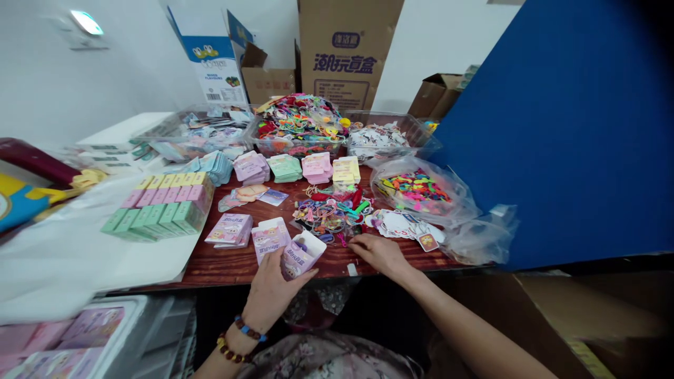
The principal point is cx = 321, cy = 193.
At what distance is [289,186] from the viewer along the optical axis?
0.552 m

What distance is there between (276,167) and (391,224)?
404mm

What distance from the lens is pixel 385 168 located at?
1.573ft

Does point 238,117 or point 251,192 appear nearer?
point 251,192

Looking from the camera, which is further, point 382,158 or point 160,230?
point 382,158

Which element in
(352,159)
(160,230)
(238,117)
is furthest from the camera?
(238,117)

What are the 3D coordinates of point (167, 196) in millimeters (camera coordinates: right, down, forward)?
(-358, 9, 383)

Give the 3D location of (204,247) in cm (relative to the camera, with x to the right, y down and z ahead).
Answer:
(-27.1, 16.3, 38.0)

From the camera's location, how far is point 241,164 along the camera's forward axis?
53.6cm

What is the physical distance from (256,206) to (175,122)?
2.078 feet

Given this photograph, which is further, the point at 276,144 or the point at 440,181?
the point at 276,144

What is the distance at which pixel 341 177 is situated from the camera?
1.700ft

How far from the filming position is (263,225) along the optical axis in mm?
428

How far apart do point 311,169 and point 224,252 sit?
0.365 m

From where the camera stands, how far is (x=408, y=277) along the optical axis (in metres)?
0.275

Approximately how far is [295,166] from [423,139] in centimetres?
54.9

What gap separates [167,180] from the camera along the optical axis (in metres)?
0.421

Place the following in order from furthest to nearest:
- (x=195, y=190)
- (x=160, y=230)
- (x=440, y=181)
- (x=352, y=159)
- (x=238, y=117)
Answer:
(x=238, y=117), (x=352, y=159), (x=440, y=181), (x=195, y=190), (x=160, y=230)

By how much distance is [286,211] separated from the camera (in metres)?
0.468

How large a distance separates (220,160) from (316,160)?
0.311 m

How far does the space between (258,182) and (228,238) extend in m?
0.252

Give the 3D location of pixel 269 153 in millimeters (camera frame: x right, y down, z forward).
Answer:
(-193, -197, 608)

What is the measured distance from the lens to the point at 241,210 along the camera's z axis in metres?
0.466
